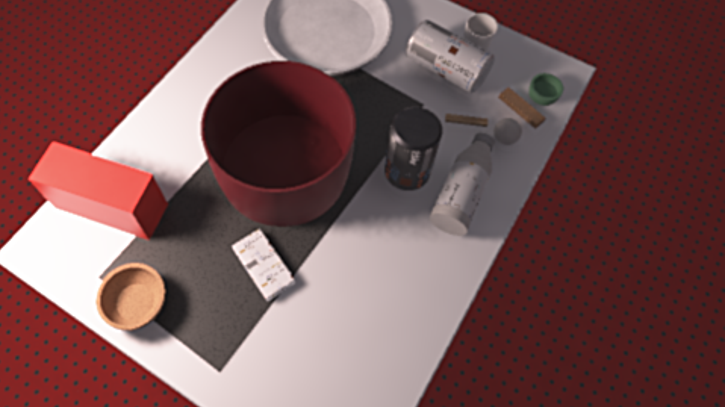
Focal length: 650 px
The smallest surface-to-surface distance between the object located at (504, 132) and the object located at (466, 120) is 13 mm.
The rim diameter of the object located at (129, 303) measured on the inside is 73 mm.
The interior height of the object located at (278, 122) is 120 mm.
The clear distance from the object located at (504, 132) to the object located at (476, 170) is 14 mm.
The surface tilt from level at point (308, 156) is 0°.
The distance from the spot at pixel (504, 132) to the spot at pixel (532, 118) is 67 mm.
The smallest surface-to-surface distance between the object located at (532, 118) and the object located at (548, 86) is 15 mm.
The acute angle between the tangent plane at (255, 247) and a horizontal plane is 0°.
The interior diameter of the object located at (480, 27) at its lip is 45 mm.
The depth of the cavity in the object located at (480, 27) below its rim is 41 mm.
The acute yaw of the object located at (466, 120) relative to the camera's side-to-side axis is 7°.
